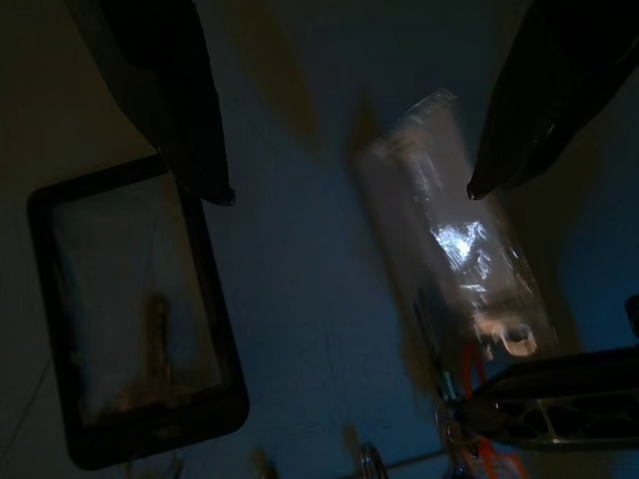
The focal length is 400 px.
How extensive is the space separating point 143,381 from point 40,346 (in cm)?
4.4

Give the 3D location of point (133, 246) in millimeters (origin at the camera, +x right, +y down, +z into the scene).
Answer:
(-79, 0, 168)

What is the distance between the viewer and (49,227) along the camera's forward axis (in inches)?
6.61

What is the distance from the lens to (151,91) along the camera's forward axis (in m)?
0.06

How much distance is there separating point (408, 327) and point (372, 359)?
0.02 meters

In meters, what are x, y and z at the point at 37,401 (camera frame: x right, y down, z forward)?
(-0.113, 0.062, 0.157)

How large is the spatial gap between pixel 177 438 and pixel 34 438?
0.184 ft

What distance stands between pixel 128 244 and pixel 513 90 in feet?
0.50

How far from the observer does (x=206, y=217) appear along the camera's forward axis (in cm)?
17.1

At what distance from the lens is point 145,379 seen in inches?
6.36

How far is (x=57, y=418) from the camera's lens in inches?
6.15

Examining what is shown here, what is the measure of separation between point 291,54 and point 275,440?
0.552 feet

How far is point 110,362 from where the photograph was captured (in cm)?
16.3

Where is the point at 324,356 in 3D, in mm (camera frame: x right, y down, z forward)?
(2, 46, 165)

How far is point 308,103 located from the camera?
179mm

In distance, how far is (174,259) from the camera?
0.551 feet

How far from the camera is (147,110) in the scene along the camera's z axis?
66mm
